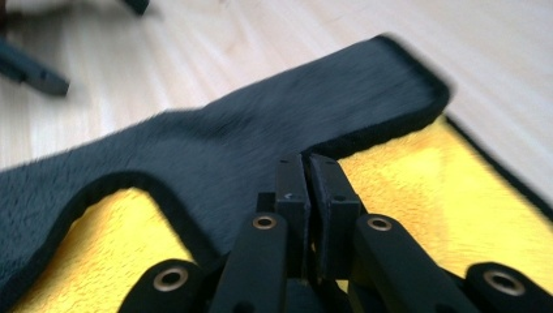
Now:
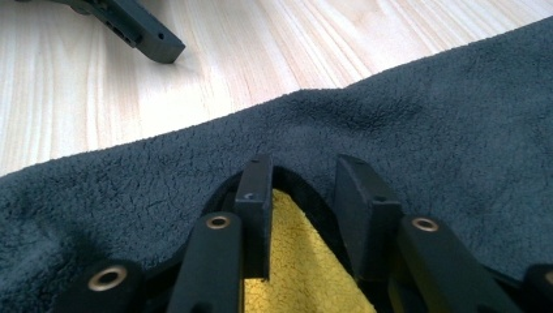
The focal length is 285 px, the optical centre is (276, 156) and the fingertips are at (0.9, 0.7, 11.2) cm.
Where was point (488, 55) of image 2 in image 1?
[310, 73]
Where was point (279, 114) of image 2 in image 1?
[147, 132]
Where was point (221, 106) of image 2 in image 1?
[105, 129]
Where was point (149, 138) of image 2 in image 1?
[28, 162]
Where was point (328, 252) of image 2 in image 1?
[172, 235]
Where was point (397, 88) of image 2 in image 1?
[236, 103]
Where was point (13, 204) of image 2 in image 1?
out of view
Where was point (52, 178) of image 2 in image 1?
out of view
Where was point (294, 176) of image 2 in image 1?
[151, 179]
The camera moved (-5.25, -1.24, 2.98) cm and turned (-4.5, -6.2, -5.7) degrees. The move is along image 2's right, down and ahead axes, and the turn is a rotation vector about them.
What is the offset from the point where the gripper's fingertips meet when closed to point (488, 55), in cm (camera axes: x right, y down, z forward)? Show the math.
Same point in image 1: (310, 73)
Lens distortion: small
Corrected for the turn = (310, 73) rotated by (4.5, 6.2, 5.7) degrees = (353, 52)
Parallax in x = 353 − 488 = -135 px
Pixels from centre = 353 − 276 = 77 px
Depth = (focal length × move right − pixels from centre × move ahead) ÷ parallax = (285 × (-5.25) − 77 × 2.98) ÷ (-135) = (-1496.25 − 229.46) ÷ (-135) = -1725.71 ÷ (-135) = 12.8 cm
Right of the camera ≈ 9.7 cm
Down from the camera ≈ -4.6 cm
From the fingertips = (right, down, depth) − fingertips = (9.7, -4.6, 12.8) − (0.9, 0.7, 11.2) = (8.8, -5.3, 1.6) cm
Would closing now pinch that exact spot? no
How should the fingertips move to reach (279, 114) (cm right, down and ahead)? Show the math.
Same point in image 1: (147, 132)
Lens distortion: small
Corrected for the turn = (147, 132) rotated by (4.5, 6.2, 5.7) degrees = (185, 100)
Parallax in x = 185 − 279 = -94 px
Pixels from centre = 185 − 276 = -91 px
Depth = (focal length × move right − pixels from centre × move ahead) ÷ parallax = (285 × (-5.25) − (-91) × 2.98) ÷ (-94) = (-1496.25 − (-271.18)) ÷ (-94) = -1225.07 ÷ (-94) = 13.0 cm
Right of the camera = (x − centre x) × depth ÷ focal length = (279 − 276) × 13.0 ÷ 285 = 0.1 cm
Down from the camera = (y − centre y) × depth ÷ focal length = (114 − 156) × 13.0 ÷ 285 = -1.9 cm
From the fingertips = (right, down, depth) − fingertips = (0.1, -1.9, 13.0) − (0.9, 0.7, 11.2) = (-0.8, -2.6, 1.8) cm
Would closing now pinch that exact spot? no
